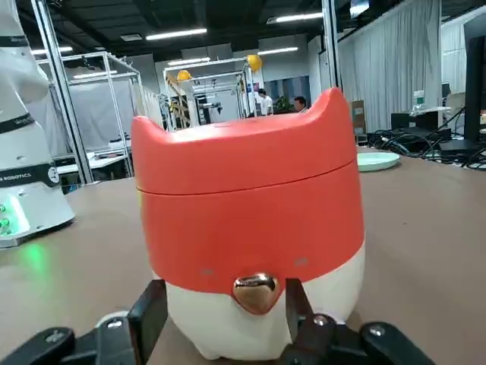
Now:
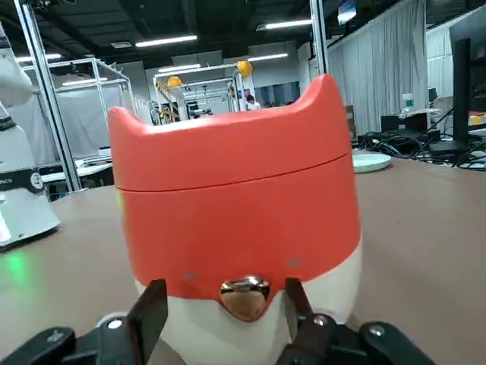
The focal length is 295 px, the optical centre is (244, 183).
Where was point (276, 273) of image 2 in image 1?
[283, 272]
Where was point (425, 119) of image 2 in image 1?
[436, 117]
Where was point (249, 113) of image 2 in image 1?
[261, 123]
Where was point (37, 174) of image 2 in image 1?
[54, 168]
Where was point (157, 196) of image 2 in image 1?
[176, 199]
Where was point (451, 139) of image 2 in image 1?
[462, 138]
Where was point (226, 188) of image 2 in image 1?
[239, 193]
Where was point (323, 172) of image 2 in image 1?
[329, 179]
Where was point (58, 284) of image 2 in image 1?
[76, 274]
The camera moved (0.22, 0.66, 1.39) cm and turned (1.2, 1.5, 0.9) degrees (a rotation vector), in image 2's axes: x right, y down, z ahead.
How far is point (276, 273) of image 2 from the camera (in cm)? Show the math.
Same point in image 1: (283, 272)
Lens distortion: small
With the camera's turn undone = (283, 272) rotated by (-1.2, -1.5, -0.9) degrees = (277, 278)
Parallax in y = 278 - 273 = 5 px, too small to triangulate
Estimated depth ≈ 15.4 cm
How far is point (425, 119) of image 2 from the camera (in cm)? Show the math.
Same point in image 1: (436, 117)
Lens distortion: small
With the camera's turn undone = (436, 117) rotated by (-1.2, -1.5, -0.9) degrees = (423, 122)
Parallax in y = 122 - 119 = 3 px, too small to triangulate
Estimated depth ≈ 104.7 cm
